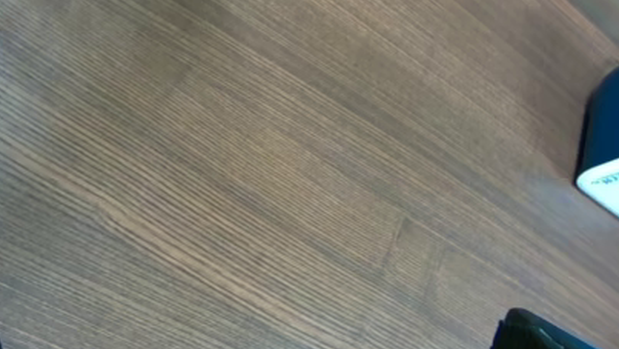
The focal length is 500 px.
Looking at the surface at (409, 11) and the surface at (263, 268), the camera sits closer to the surface at (263, 268).
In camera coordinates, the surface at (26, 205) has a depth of 22.0cm.
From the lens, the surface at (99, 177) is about 23.9cm away.
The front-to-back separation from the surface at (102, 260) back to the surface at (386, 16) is 12.9cm.
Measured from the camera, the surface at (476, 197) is 36.7cm away.
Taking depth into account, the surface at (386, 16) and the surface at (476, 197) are 14.3cm apart.
